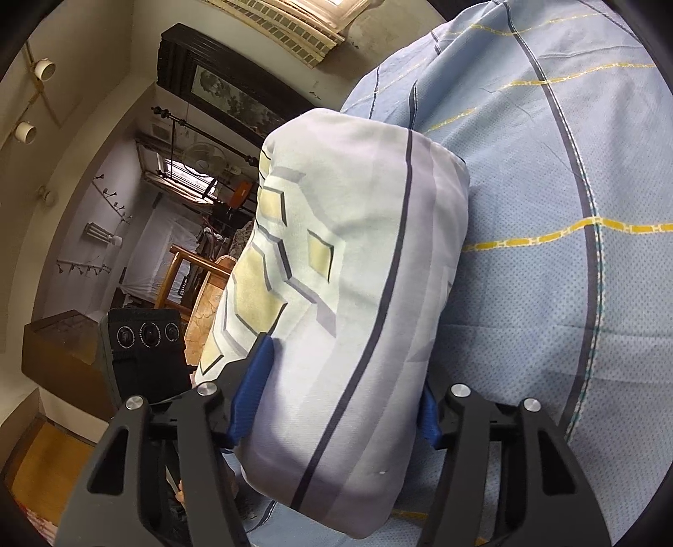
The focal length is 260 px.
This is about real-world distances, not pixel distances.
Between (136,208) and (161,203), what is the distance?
0.480m

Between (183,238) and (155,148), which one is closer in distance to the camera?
(155,148)

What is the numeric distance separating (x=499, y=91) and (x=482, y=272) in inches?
7.54

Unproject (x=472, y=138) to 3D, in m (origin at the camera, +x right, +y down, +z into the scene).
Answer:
(0.120, -0.118, 0.177)

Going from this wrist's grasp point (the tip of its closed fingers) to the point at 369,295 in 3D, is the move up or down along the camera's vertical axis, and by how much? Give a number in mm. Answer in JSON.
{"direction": "up", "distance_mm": 29}

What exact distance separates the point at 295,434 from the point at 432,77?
0.360 m

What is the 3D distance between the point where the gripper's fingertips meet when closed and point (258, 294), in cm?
5.3

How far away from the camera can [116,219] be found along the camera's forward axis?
279.5 centimetres

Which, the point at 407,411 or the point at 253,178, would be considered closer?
the point at 407,411

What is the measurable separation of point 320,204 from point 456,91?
0.799ft

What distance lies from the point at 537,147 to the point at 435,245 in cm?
12.4

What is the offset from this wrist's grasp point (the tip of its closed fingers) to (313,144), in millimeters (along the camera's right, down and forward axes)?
(-12, -111, 4)

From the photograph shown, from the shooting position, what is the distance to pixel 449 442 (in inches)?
2.53

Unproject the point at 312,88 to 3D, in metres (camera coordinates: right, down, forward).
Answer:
(-0.129, -1.170, 1.307)

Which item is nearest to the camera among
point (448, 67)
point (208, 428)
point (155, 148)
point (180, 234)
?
point (208, 428)

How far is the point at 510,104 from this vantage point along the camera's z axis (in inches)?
5.80

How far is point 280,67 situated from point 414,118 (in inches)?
59.06

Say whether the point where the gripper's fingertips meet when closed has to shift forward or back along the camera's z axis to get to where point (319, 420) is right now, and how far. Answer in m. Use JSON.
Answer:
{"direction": "back", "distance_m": 0.042}

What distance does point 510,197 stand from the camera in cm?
13.3

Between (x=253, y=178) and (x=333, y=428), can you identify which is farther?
(x=253, y=178)

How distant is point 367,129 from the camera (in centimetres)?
12.9

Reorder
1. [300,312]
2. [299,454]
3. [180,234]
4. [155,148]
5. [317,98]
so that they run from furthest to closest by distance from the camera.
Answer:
[180,234] → [155,148] → [317,98] → [300,312] → [299,454]

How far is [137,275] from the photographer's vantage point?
340.0 centimetres

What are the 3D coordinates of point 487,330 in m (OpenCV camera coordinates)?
(0.079, 0.028, 0.115)

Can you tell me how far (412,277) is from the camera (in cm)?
10.1

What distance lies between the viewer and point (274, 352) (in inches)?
4.54

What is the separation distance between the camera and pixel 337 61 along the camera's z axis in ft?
3.497
